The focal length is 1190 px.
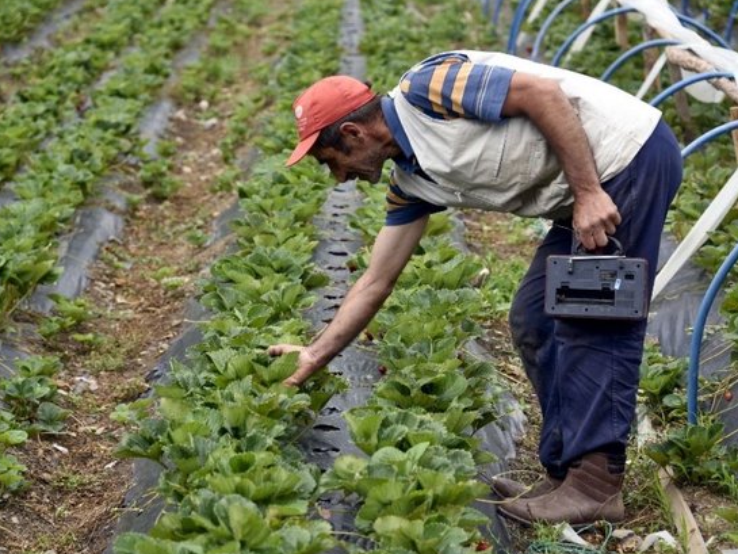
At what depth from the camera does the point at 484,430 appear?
177 inches

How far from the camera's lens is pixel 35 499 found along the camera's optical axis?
438cm

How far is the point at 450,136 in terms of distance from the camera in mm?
3584

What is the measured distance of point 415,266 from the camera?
17.4 feet

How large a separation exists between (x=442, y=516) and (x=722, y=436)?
176cm

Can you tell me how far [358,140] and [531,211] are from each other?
0.60m

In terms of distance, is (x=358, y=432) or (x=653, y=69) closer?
(x=358, y=432)

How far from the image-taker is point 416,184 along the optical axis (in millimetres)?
3780

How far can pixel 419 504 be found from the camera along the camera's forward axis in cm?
316

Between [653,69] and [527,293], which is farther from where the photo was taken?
[653,69]

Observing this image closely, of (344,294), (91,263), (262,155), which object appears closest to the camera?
(344,294)

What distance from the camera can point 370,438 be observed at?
11.5ft

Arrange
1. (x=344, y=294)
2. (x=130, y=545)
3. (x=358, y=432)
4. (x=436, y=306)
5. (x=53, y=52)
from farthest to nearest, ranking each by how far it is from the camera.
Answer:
(x=53, y=52) > (x=344, y=294) > (x=436, y=306) > (x=358, y=432) > (x=130, y=545)

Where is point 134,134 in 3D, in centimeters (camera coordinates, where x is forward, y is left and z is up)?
(909, 178, 108)

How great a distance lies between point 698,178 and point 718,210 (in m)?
1.95

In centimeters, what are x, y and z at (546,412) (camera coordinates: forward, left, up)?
(404, -60, -46)

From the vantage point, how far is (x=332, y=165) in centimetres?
376

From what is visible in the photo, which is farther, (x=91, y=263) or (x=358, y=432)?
(x=91, y=263)

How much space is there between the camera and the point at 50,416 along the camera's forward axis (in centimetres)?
480

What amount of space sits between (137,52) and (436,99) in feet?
28.9

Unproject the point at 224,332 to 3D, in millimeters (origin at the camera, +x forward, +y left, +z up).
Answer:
(4483, 544, -208)

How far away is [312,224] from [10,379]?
206 cm

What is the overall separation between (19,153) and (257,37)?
5.80 m
